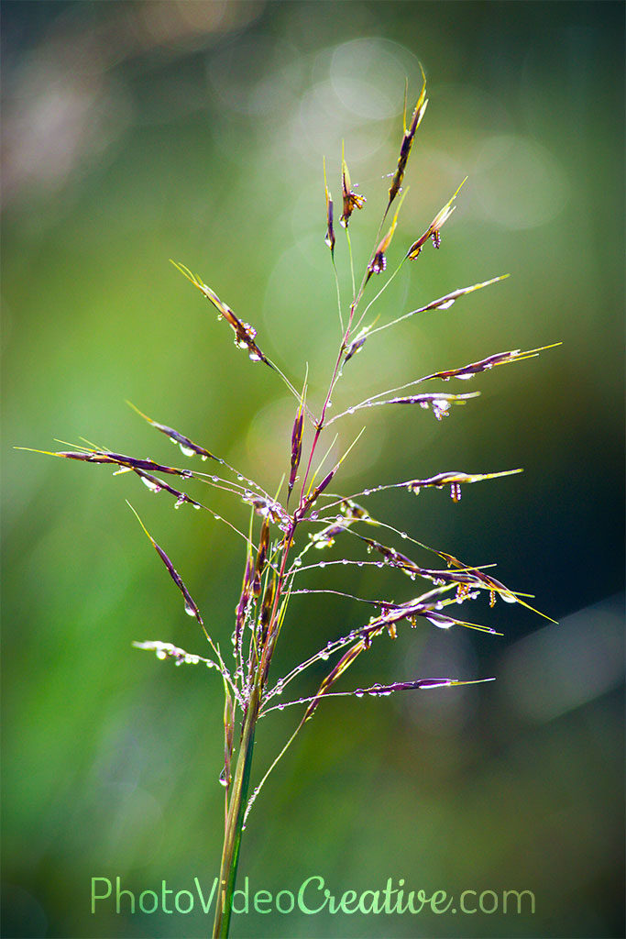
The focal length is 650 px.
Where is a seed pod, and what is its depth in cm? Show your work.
Position in the image: (407, 140)
Edges: (389, 205), (422, 69)
Size in the image = √((422 − 389)² + (205 − 69)²) = 140 px
Actual size ≈ 1.4 cm
Distance = focal length × actual size ÷ size in the image = 650 × 1.4 ÷ 140 = 6.5 cm
